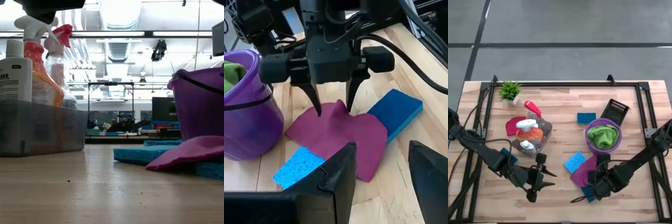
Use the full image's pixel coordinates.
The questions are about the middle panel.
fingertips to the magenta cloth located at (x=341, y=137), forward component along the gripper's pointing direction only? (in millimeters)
174

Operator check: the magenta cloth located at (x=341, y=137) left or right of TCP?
left

